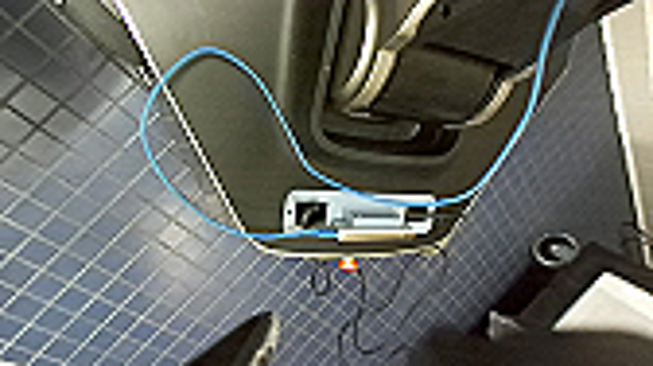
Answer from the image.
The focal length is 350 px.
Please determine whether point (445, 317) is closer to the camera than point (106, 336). no
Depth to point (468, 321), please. 124.8 centimeters
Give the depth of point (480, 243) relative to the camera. 111.7 centimeters
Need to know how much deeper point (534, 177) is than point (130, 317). 39.6 centimeters
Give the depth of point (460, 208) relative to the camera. 50.4 centimeters
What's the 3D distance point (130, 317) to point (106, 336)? 5.9 centimeters
